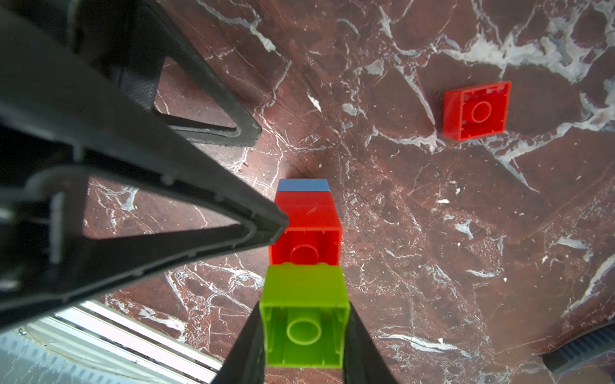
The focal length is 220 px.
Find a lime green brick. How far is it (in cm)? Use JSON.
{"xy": [304, 300], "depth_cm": 7.7}
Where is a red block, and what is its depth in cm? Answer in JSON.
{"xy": [475, 106], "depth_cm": 14.8}
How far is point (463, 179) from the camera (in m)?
0.19
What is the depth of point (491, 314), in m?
0.25
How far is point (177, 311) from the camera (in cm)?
24.3
